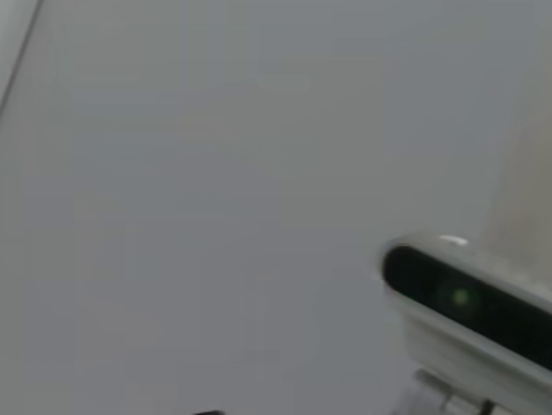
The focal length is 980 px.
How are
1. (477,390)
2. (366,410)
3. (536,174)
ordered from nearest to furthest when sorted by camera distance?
1. (477,390)
2. (366,410)
3. (536,174)

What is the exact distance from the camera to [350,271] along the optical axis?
2.342 feet

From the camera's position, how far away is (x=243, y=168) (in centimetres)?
72.6

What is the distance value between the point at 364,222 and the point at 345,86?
0.102m

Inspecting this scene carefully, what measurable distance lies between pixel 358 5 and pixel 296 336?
249mm

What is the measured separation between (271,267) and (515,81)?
0.736 feet

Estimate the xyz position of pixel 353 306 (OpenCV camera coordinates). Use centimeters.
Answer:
(5.6, 7.1, 71.2)

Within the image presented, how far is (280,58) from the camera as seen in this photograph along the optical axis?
2.388ft

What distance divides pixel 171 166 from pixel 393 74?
17.9 centimetres

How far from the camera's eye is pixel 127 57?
0.741 metres

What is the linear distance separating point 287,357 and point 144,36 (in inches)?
10.40

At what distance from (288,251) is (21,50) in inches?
10.24

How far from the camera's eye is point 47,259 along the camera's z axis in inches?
29.14

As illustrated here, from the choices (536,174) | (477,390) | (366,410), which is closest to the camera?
(477,390)

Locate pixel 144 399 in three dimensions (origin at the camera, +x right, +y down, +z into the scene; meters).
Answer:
(-0.096, 0.140, 0.726)

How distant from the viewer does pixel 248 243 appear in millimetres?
723

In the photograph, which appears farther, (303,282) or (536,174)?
(536,174)

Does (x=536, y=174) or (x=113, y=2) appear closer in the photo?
(x=113, y=2)

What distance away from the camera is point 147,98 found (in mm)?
737

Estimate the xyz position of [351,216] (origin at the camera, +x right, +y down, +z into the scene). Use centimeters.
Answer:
(5.5, 0.6, 71.6)

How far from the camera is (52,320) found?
2.419 ft

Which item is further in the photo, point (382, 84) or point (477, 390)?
point (382, 84)

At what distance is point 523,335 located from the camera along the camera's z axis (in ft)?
0.970
